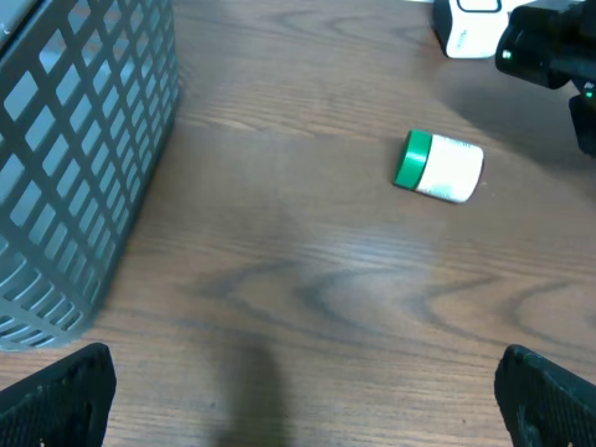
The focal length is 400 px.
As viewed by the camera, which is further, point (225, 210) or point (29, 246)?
point (225, 210)

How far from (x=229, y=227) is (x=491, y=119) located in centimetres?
39.6

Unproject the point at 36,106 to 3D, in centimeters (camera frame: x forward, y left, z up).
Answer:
(21.5, 13.9, 6.3)

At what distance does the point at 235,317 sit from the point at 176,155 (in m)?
0.214

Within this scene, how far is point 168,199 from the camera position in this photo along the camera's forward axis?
45.2cm

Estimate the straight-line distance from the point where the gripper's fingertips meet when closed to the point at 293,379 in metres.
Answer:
0.292

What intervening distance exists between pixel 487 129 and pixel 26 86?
1.742 feet

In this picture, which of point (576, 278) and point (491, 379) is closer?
point (491, 379)

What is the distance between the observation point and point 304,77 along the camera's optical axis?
22.64 inches

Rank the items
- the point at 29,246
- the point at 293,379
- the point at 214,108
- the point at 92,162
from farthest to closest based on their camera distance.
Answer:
the point at 214,108
the point at 293,379
the point at 92,162
the point at 29,246

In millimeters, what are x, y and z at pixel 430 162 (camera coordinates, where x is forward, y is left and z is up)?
(435, -143, 66)

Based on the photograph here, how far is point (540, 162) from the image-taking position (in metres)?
0.528

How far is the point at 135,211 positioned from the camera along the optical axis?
0.418 meters

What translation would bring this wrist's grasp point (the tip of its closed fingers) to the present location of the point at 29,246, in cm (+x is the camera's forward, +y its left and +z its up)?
(14.1, 15.8, 2.1)

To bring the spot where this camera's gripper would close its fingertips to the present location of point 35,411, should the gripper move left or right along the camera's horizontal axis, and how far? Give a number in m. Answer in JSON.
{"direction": "left", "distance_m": 0.048}

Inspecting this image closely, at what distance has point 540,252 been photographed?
45.5 cm

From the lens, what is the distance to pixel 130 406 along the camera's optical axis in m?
0.344

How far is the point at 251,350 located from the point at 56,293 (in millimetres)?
171

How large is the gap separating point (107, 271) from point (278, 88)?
1.093ft

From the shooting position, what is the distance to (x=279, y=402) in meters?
0.355

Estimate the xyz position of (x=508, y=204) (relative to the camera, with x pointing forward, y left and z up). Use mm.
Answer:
(487, -257, 23)

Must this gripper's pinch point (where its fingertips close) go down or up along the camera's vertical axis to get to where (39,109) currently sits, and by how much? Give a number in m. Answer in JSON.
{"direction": "up", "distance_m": 0.095}

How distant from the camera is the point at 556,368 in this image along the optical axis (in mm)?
77

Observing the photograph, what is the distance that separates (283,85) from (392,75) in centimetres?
16.5

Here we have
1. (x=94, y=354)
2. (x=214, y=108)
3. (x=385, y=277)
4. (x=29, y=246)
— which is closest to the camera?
(x=94, y=354)

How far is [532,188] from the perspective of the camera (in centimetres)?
50.3
